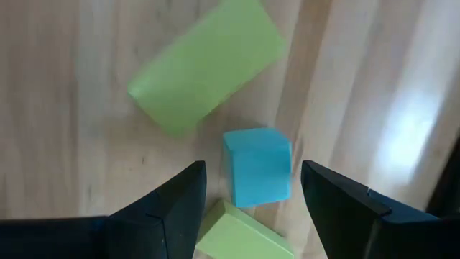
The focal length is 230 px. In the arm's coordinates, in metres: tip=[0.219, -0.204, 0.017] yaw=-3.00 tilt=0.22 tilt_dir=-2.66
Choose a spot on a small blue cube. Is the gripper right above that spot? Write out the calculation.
Small blue cube: pixel (256, 167)
Spot straight below the gripper: (256, 169)
Error right in the image ≈ -0.002 m
Error up in the image ≈ 0.003 m
Image right, in the arm's axes = (cos(yaw), sin(yaw)) = (cos(-3.00), sin(-3.00)) = (-0.990, -0.141)
Image up, in the arm's axes = (-sin(yaw), cos(yaw)) = (0.141, -0.990)
Move = error right * image right + error up * image up = -0.002 * (-0.990, -0.141) + 0.003 * (0.141, -0.990) = (0.002, -0.003) m
Goal = tip + move = (0.219, -0.204) + (0.002, -0.003) = (0.221, -0.207) m
Distance to move = sqrt(0.002^2 + (-0.003)^2) = 0.004 m
Lined up (within 0.02 m)? 0.004 < 0.02, so yes
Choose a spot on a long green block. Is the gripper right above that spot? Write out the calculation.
Long green block: pixel (205, 68)
Spot straight below the gripper: (256, 169)
Error right in the image ≈ -0.023 m
Error up in the image ≈ 0.046 m
Image right, in the arm's axes = (cos(yaw), sin(yaw)) = (cos(-3.00), sin(-3.00)) = (-0.990, -0.141)
Image up, in the arm's axes = (-sin(yaw), cos(yaw)) = (0.141, -0.990)
Move = error right * image right + error up * image up = -0.023 * (-0.990, -0.141) + 0.046 * (0.141, -0.990) = (0.029, -0.042) m
Goal = tip + move = (0.219, -0.204) + (0.029, -0.042) = (0.248, -0.246) m
Distance to move = sqrt(0.029^2 + (-0.042)^2) = 0.051 m
Lined up (within 0.02 m)? 0.051 >= 0.02, so no
